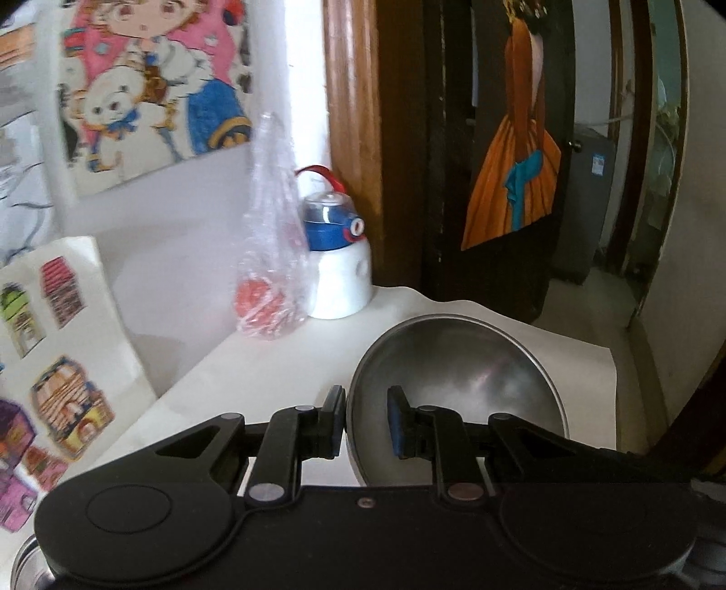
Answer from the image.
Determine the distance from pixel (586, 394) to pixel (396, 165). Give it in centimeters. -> 43.0 centimeters
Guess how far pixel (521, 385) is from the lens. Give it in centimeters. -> 18.7 centimeters
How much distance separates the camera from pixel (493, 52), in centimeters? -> 58.6 centimeters
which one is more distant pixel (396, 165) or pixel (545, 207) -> pixel (545, 207)
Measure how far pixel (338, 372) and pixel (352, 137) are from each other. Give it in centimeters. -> 32.3 centimeters
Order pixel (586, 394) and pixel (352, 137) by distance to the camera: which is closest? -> pixel (586, 394)
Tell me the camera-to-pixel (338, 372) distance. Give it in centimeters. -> 39.0 centimeters
